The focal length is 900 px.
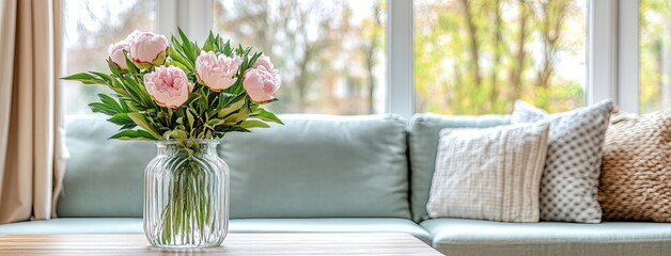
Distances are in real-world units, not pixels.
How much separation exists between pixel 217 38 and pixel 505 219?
4.61ft

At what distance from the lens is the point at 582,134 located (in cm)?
300

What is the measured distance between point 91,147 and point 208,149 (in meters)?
1.51

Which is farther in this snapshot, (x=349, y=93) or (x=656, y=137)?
(x=349, y=93)

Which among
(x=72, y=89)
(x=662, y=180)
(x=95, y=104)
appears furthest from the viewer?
(x=72, y=89)

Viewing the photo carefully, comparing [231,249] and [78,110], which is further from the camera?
[78,110]

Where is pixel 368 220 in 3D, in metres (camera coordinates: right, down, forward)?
(0.11, 0.32, 3.08)

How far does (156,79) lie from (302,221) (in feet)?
4.48

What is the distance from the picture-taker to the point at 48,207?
309 centimetres

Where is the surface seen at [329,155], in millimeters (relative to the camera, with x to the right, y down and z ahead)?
(-21, 98, 3232)

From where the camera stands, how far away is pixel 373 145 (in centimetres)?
328

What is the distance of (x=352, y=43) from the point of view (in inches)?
142

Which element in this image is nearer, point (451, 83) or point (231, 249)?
point (231, 249)

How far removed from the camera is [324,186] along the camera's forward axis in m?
3.18

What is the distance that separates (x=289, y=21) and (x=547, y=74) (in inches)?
42.1

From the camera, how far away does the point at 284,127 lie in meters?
3.28

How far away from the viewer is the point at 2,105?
3.04m

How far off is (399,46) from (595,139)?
923 millimetres

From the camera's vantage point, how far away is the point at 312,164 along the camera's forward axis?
3209 mm

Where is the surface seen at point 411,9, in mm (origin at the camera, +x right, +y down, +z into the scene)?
(305, -476, 3604)

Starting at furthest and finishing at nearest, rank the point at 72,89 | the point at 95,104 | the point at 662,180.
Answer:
the point at 72,89 > the point at 662,180 > the point at 95,104

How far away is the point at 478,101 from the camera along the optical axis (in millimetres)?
3656

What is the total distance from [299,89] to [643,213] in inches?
54.9
